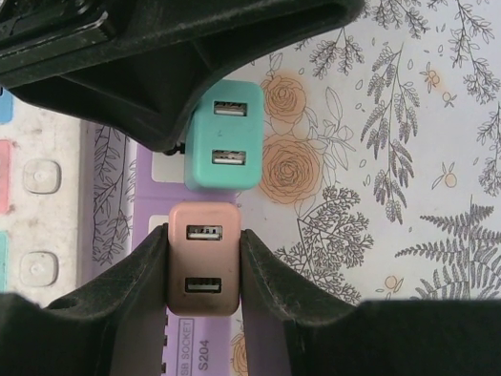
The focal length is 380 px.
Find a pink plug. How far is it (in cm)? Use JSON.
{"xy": [204, 258], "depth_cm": 13.0}
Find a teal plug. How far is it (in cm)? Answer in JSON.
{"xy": [225, 133], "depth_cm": 13.6}
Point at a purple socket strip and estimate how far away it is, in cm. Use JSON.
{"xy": [202, 366], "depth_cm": 17.4}
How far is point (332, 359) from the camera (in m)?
0.043
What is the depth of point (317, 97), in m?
0.223
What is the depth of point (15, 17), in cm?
10.1
